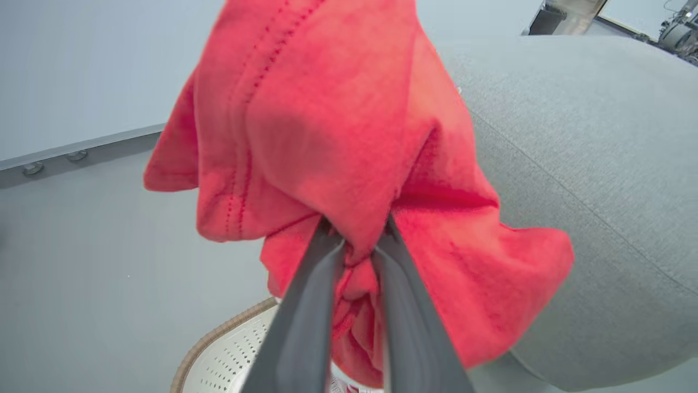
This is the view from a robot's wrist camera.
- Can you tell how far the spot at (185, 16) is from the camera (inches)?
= 19.2
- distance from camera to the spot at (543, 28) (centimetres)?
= 113.3
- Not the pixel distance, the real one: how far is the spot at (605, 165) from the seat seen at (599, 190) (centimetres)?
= 3.7
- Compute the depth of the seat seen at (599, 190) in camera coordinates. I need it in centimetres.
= 27.3
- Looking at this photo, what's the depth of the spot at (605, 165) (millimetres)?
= 286
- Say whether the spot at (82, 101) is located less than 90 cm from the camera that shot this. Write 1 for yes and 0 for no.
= 1
